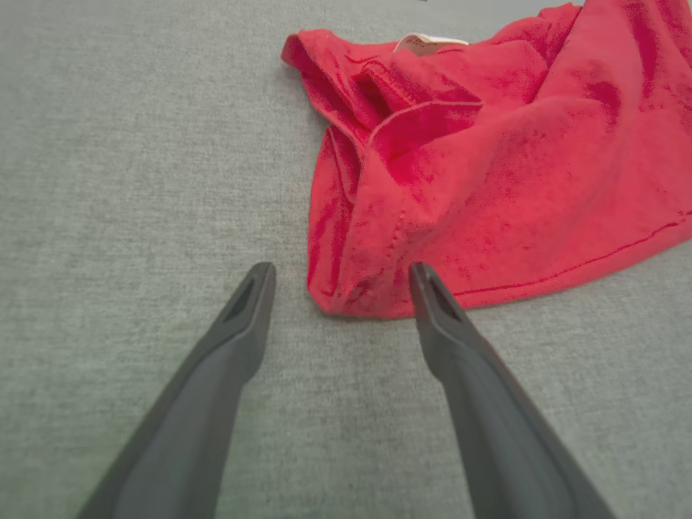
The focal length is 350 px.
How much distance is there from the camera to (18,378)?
0.090 meters

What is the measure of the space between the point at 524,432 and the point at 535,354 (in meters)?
0.075

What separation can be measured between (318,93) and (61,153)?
10.3 cm

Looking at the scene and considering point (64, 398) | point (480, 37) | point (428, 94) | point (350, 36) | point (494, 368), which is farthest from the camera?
point (480, 37)

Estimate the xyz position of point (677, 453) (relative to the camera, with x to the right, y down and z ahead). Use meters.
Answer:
(0.116, 0.069, 0.117)

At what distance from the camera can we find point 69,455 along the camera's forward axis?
0.085 meters

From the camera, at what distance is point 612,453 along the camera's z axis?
0.112m

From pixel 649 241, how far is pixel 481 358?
14.6cm

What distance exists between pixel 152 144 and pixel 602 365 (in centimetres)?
18.9

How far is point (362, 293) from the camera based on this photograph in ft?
0.349

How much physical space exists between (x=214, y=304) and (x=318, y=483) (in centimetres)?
5.8

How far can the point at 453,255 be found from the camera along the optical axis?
126 mm

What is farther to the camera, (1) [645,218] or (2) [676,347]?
(1) [645,218]

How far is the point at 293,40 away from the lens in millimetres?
155

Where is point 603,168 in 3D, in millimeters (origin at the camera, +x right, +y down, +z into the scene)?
(112, -40, 147)

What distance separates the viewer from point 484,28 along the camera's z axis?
0.920 ft

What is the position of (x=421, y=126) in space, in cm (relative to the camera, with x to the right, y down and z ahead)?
(2.5, -4.5, 11.7)

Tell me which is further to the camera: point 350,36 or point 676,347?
point 350,36

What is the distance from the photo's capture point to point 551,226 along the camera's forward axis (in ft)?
0.438

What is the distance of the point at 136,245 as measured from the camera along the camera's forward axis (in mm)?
113

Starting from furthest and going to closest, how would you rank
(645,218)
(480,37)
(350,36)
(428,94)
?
(480,37) → (350,36) → (645,218) → (428,94)

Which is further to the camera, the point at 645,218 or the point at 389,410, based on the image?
the point at 645,218

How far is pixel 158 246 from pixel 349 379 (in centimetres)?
7.4
